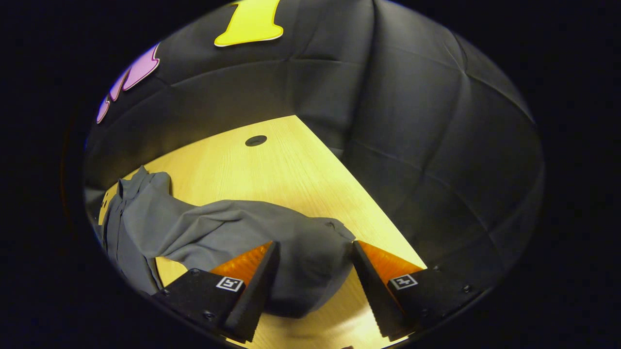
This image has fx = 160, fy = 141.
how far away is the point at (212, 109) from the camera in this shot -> 32.6 centimetres
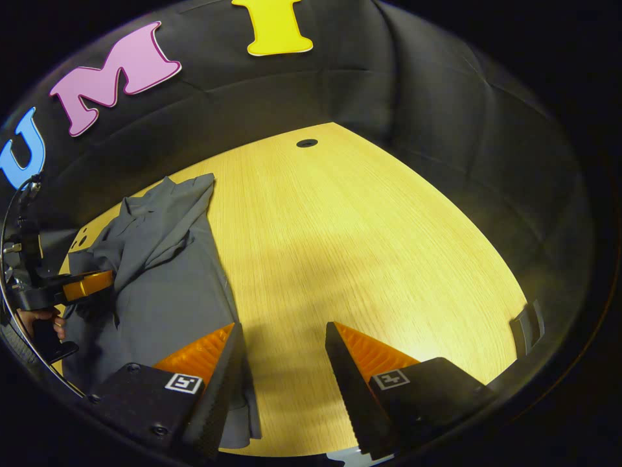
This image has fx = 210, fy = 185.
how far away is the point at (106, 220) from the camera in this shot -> 42.8 centimetres
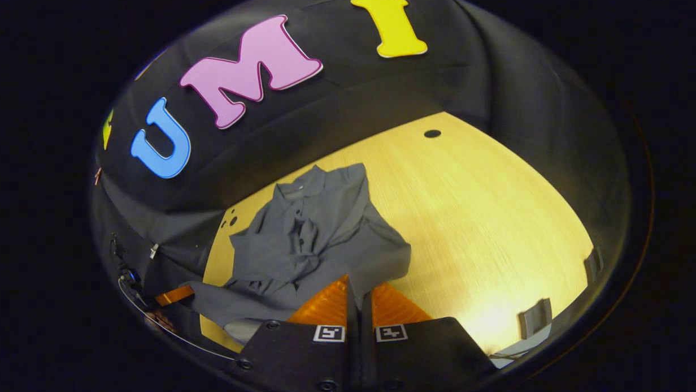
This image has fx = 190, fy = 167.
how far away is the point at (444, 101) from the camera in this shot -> 50.7 centimetres
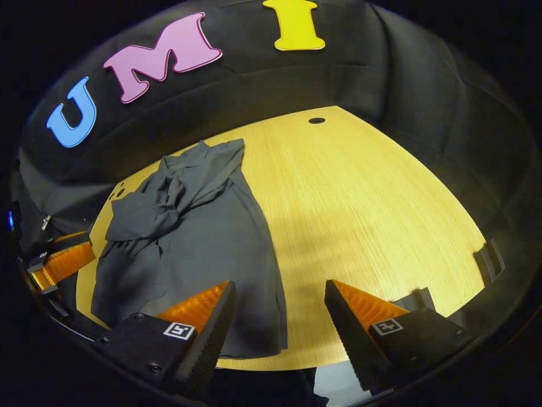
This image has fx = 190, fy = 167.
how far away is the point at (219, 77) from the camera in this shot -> 40.2 centimetres
